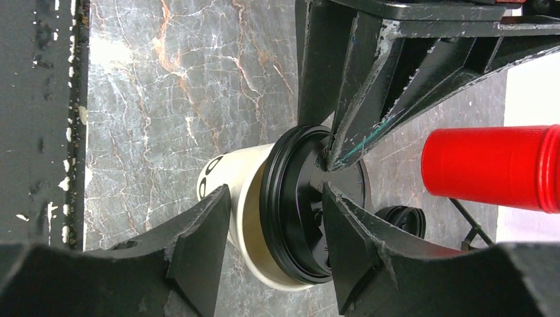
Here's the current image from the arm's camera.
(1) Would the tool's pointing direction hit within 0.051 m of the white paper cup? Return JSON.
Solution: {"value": true}
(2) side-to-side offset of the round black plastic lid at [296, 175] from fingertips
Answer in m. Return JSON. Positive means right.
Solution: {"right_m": 0.011}
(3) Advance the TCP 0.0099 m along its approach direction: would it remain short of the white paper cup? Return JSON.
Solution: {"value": true}
